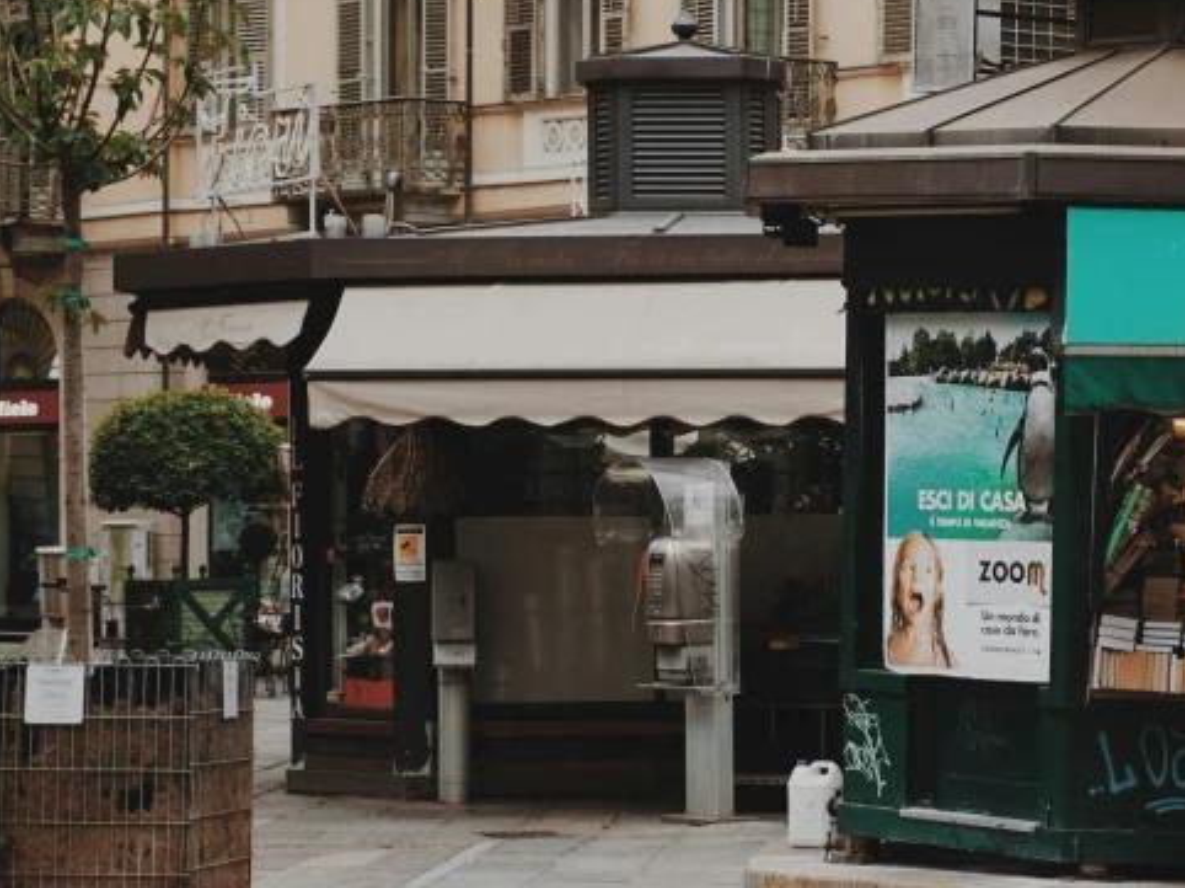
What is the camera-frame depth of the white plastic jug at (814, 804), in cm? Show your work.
Opposite edges: (815, 760), (815, 848)
Actual size parallel to the image plane ≈ 37.0 cm
Apparent size = 848 - 760 = 88 px
Focal length ≈ 3420 px
Depth = focal length * actual size / apparent size = 3420 * 37.0 / 88 = 1438.0 cm
